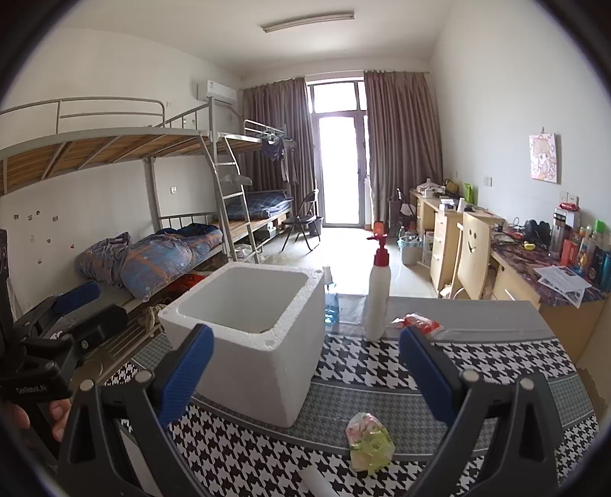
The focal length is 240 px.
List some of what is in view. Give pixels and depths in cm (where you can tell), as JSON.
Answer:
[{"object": "white foam box", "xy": [252, 337], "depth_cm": 21.1}, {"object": "small blue bottle", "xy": [330, 302]}, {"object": "red packet", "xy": [418, 323]}, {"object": "white roll", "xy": [325, 482]}, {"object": "houndstooth table", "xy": [382, 367], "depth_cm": 34.9}]

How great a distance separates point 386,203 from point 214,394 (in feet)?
11.881

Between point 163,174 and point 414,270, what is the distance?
3088mm

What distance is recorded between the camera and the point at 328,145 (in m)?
3.579

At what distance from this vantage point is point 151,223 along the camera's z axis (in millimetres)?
2213

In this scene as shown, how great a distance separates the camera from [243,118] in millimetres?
3575

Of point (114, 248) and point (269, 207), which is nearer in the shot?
point (114, 248)

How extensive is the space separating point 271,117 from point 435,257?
3392 mm

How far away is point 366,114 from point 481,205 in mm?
2414

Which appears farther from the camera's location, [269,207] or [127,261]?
[269,207]

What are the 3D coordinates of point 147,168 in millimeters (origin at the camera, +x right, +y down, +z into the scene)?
(-1772, -1026, 2020)

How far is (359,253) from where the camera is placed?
9.429ft

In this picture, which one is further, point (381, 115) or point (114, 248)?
point (381, 115)

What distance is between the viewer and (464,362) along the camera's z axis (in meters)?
0.316

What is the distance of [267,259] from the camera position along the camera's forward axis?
2.877 m

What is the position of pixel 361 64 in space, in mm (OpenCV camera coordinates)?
(893, -3177, 2732)

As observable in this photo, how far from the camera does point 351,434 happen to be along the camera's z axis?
9.12 inches

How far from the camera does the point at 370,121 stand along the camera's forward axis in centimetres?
310.2
